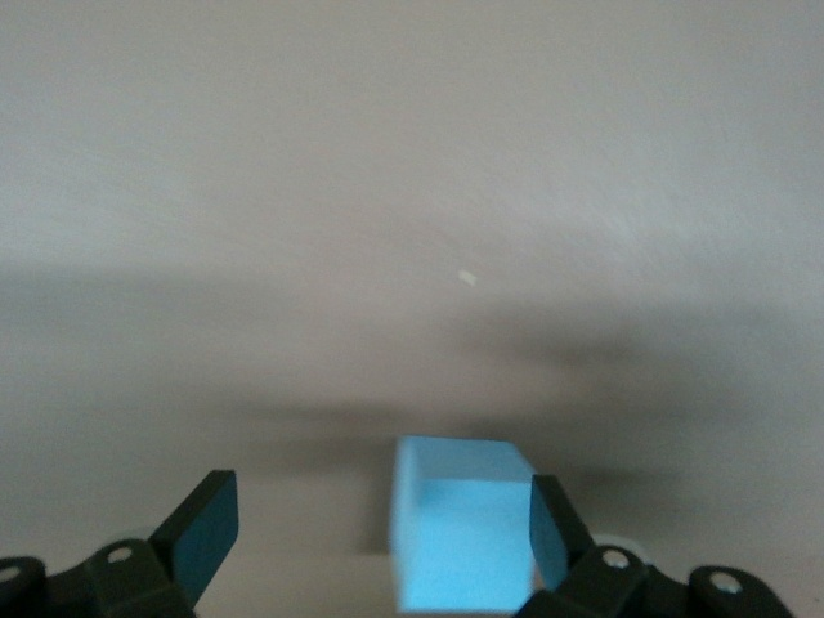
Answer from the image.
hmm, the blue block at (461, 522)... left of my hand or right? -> Right.
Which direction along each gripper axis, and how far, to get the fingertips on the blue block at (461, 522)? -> 3.0 cm right, 3.0 cm down and 4.4 cm forward.
